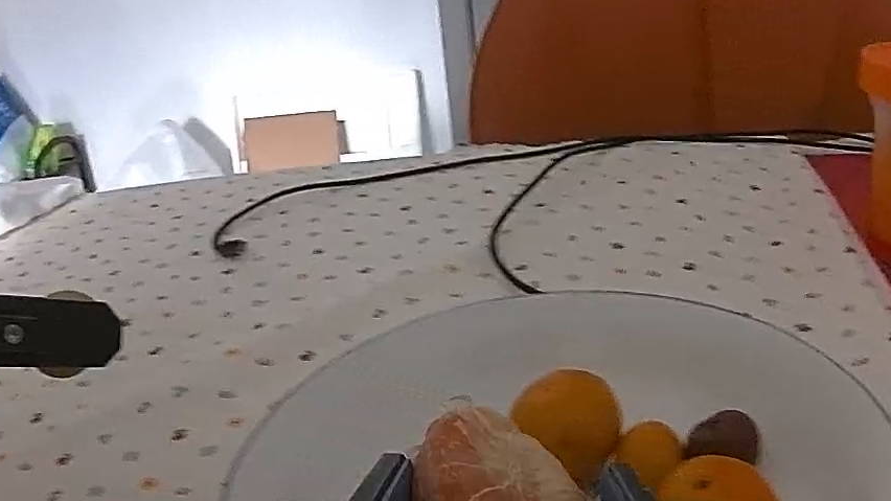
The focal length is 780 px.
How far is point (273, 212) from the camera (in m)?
0.516
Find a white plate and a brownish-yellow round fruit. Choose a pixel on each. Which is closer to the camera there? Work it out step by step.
White plate: pixel (678, 364), depth ≈ 28.3 cm
Brownish-yellow round fruit: pixel (568, 411), depth ≈ 24.6 cm
Compare the depths: 24.6 < 28.3
Answer: brownish-yellow round fruit
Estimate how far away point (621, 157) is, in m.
0.552
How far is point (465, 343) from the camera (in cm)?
29.5
